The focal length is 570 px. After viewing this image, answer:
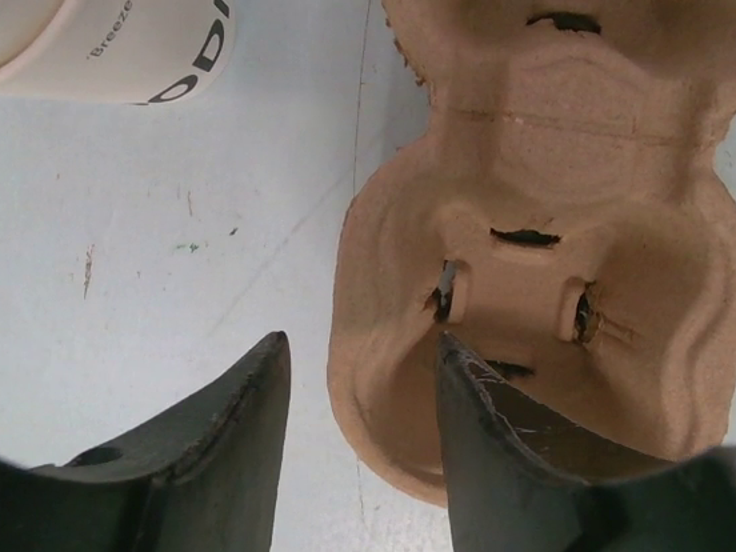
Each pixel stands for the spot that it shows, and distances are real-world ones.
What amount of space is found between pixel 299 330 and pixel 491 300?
0.08m

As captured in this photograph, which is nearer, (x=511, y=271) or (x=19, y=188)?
(x=511, y=271)

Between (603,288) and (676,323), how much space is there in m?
0.03

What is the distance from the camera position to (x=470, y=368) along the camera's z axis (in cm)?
11.5

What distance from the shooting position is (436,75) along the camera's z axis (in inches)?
5.72

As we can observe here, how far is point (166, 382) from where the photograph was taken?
24.7 cm

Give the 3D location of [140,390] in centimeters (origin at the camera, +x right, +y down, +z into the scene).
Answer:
(-9.9, 5.0, 24.9)

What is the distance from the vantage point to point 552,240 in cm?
18.2

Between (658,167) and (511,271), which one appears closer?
(658,167)

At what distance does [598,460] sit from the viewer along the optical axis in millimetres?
68

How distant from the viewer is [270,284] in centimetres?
23.4

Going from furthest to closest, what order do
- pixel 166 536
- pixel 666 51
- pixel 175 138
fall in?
pixel 175 138
pixel 666 51
pixel 166 536

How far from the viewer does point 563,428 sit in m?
0.08

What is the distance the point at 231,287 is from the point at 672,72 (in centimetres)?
17.2

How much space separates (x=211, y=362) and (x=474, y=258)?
0.12 meters

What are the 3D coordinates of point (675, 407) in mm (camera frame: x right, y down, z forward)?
(81, 35, 151)

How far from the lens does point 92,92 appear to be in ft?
0.53
